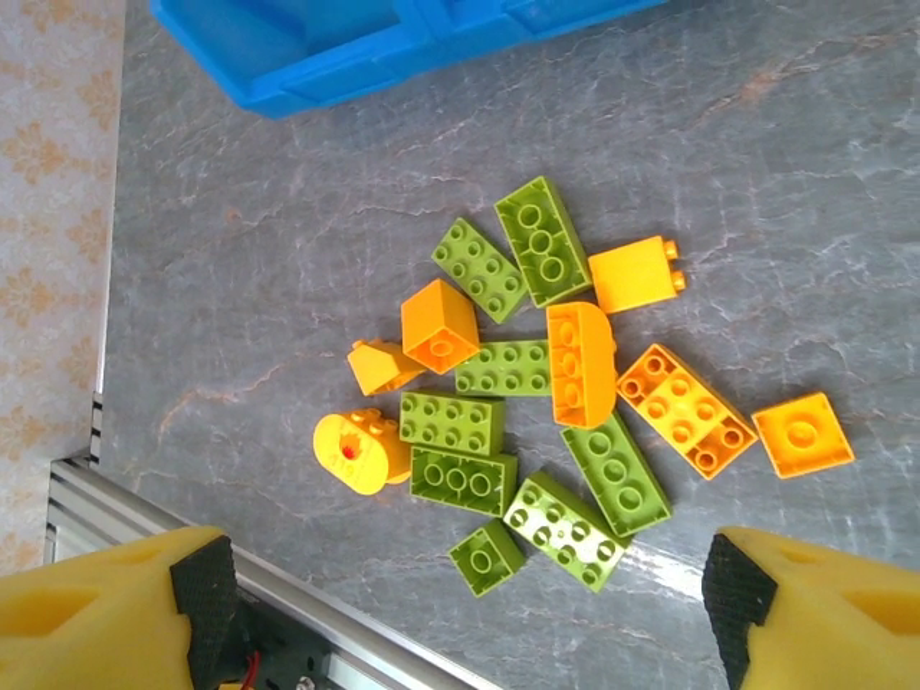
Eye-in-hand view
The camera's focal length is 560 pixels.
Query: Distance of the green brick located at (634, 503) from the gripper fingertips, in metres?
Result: Distance is 0.227 m.
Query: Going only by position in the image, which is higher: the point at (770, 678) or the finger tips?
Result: The finger tips are higher in the image.
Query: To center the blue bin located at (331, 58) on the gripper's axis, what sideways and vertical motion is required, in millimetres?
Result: To center the blue bin located at (331, 58) on the tool axis, the gripper moves 78 mm left and 78 mm up.
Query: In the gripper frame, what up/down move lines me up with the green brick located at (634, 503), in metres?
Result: The up/down offset of the green brick located at (634, 503) from the tool axis, in the end effector's frame, is 0.135 m down.
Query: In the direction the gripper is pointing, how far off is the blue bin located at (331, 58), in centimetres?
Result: 29.0 cm more.
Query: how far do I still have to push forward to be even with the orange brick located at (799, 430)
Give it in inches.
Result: Approximately 5.6 in.
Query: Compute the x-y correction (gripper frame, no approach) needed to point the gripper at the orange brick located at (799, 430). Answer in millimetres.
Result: It's 152 mm right and 76 mm down in the gripper's frame.
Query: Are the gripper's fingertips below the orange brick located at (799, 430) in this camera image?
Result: Yes.
